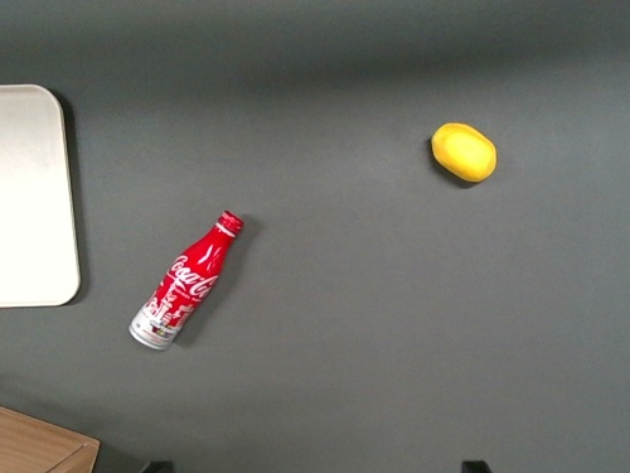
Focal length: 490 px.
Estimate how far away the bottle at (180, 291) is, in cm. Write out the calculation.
Physical size ~ 18.3 cm
Edges: (144, 343), (235, 215)
Apparent size = sqrt((235 - 144)**2 + (343 - 215)**2) = 157 px
Distance from the camera = focal length * physical size / apparent size = 490 * 18.3 / 157 = 57.1 cm
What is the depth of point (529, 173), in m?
0.599
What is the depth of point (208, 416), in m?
0.632
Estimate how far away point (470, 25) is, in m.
0.577
